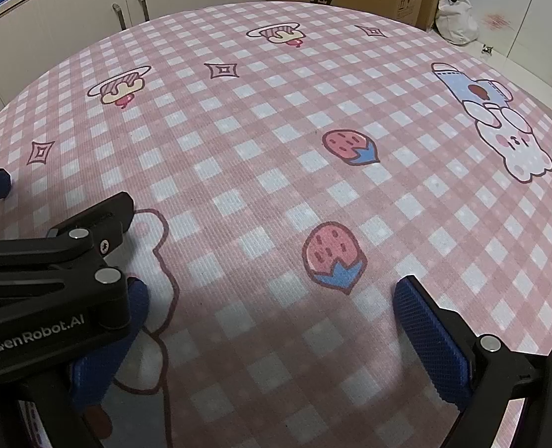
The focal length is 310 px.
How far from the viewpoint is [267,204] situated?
13.9cm

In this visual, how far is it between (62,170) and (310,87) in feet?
0.548

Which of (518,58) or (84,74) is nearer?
(84,74)

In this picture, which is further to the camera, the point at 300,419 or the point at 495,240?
the point at 495,240

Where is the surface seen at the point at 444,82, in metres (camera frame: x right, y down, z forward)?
(0.137, -0.111, 0.201)

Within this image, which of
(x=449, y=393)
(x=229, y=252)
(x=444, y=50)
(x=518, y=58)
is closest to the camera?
(x=449, y=393)

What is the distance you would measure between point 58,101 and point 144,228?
0.161 meters

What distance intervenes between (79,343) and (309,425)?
79 mm

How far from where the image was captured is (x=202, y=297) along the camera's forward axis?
0.116 metres

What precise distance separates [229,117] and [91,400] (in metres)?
0.156

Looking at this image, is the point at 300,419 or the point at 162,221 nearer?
the point at 300,419

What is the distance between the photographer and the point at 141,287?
10.5cm

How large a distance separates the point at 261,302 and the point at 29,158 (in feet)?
0.590

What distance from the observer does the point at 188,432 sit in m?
0.088

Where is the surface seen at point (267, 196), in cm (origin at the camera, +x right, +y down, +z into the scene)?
(-0.4, -1.3, 14.1)

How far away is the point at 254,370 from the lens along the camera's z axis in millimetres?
102

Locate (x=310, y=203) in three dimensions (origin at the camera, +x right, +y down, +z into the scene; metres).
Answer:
(0.016, -0.009, 0.139)

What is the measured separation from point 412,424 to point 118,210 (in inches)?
5.66

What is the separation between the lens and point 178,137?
6.32 inches

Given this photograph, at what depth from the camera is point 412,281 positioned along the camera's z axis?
104 mm

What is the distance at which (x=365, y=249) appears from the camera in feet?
0.419

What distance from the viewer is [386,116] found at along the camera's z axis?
0.570 feet

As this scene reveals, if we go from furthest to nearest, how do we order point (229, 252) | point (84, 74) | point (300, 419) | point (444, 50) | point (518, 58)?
1. point (518, 58)
2. point (444, 50)
3. point (84, 74)
4. point (229, 252)
5. point (300, 419)
